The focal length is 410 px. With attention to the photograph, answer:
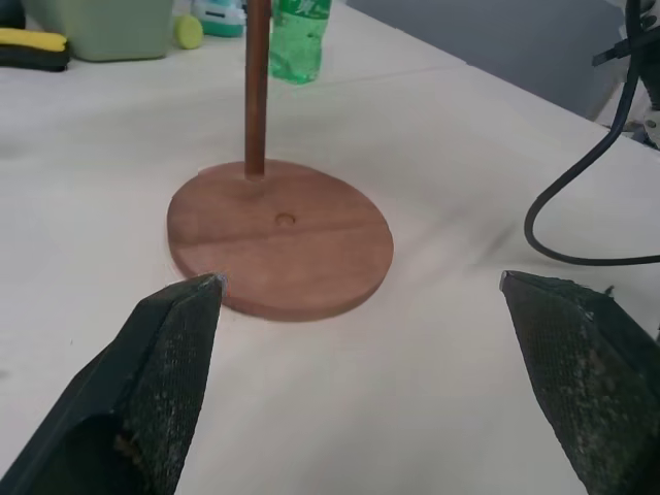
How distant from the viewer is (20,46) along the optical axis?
348 mm

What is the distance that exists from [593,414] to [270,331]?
0.528ft

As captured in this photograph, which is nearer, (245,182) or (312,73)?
(245,182)

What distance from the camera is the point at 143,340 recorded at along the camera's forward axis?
6.5 centimetres

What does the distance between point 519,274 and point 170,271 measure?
18.4 centimetres

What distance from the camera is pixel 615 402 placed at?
6.3 centimetres

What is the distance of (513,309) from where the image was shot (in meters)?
0.099

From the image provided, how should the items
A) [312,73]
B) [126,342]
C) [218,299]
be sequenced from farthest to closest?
[312,73] > [218,299] > [126,342]

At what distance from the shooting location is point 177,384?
0.072 meters

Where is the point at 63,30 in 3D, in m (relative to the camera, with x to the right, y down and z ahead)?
(-0.246, -0.203, 0.370)

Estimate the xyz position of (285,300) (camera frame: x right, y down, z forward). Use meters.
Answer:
(-0.023, 0.027, 0.213)

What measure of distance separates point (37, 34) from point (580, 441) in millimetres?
477

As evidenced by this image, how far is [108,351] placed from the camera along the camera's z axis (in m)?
0.064

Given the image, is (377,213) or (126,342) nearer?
(126,342)

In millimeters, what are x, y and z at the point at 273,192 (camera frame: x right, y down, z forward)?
(-38, -39, 277)

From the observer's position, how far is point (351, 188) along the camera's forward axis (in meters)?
0.300

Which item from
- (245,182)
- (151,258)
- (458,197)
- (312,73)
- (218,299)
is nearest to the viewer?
(218,299)

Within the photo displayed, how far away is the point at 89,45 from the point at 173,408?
0.429 meters

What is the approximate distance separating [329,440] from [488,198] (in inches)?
10.27

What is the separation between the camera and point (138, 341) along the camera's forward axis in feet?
0.214

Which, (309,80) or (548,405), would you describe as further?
(309,80)

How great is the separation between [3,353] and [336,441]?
0.149m

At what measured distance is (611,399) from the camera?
2.51 inches
